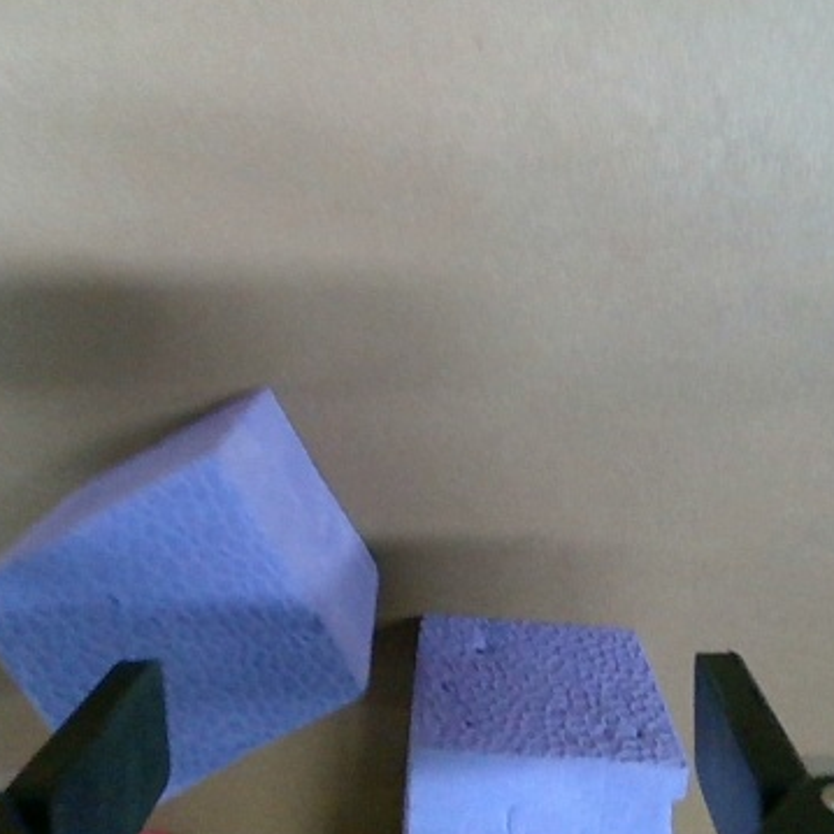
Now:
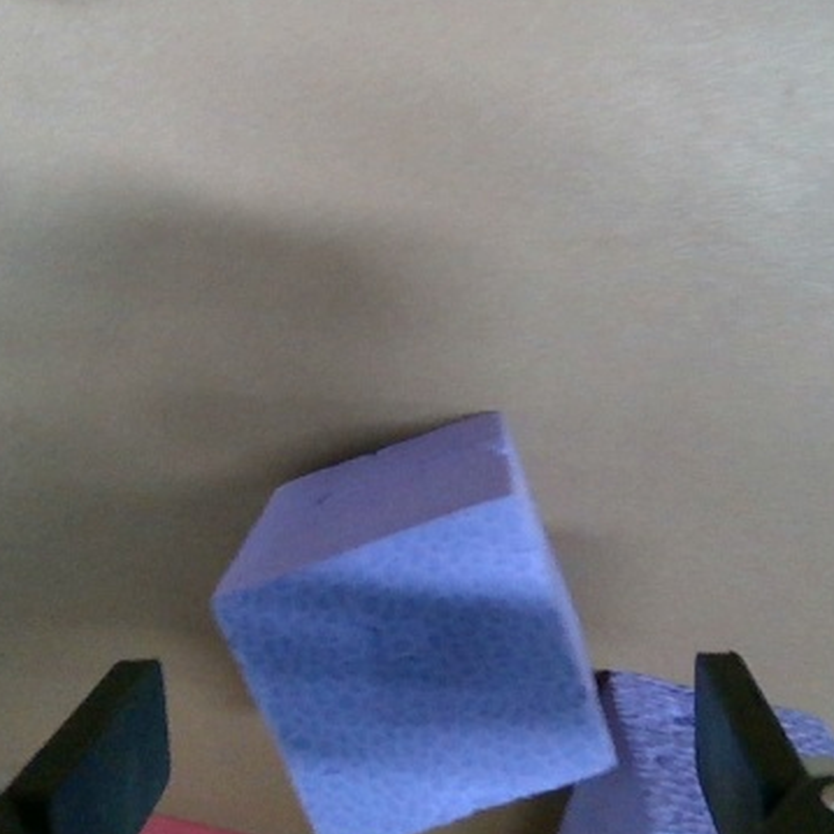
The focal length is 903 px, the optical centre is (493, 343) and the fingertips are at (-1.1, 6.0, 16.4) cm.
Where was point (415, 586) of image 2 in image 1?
[140, 552]
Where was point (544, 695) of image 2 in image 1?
[280, 634]
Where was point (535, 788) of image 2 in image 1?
[294, 726]
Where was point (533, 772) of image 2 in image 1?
[286, 710]
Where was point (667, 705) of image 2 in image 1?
[473, 638]
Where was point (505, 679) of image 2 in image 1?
[240, 625]
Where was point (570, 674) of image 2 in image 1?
[298, 611]
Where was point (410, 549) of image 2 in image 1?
[127, 518]
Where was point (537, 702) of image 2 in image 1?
[274, 642]
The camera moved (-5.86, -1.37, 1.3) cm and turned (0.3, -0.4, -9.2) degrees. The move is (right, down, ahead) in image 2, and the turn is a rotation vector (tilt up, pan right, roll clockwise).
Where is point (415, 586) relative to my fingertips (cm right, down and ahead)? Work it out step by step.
Same point in image 1: (140, 552)
Lens distortion: small
With the camera's turn undone = (140, 552) rotated by (-0.3, 0.4, 9.2) degrees = (118, 498)
Disparity in x = 118 - 415 = -297 px
Pixels from centre = 118 - 493 = -375 px
Depth = (focal length × move right - pixels from centre × move ahead) / disparity = (903 × (-5.86) - (-375) × 1.3) / (-297) = (-5291.58 - (-487.5)) / (-297) = -4804.08 / (-297) = 16.2 cm
Right of the camera = (x - centre x) × depth / focal length = (415 - 493) × 16.2 / 903 = -1.4 cm
Down from the camera = (y - centre y) × depth / focal length = (586 - 343) × 16.2 / 903 = 4.4 cm
From the fingertips = (right, down, depth) - fingertips = (-1.4, 4.4, 16.2) - (-1.1, 6.0, 16.4) = (-0.3, -1.6, -0.2) cm
If I closed now, would that point be between the fingertips? maybe
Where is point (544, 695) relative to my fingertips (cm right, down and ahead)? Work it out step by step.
Same point in image 1: (280, 634)
Lens distortion: small
With the camera's turn undone = (280, 634) rotated by (-0.3, 0.4, 9.2) degrees = (242, 601)
Disparity in x = 242 - 544 = -302 px
Pixels from centre = 242 - 493 = -251 px
Depth = (focal length × move right - pixels from centre × move ahead) / disparity = (903 × (-5.86) - (-251) × 1.3) / (-302) = (-5291.58 - (-326.3)) / (-302) = -4965.28 / (-302) = 16.4 cm
Right of the camera = (x - centre x) × depth / focal length = (544 - 493) × 16.4 / 903 = 0.9 cm
Down from the camera = (y - centre y) × depth / focal length = (695 - 343) × 16.4 / 903 = 6.4 cm
From the fingertips = (right, down, depth) - fingertips = (0.9, 6.4, 16.4) - (-1.1, 6.0, 16.4) = (2.0, 0.4, 0.0) cm
If I closed now, would that point be between the fingertips? maybe
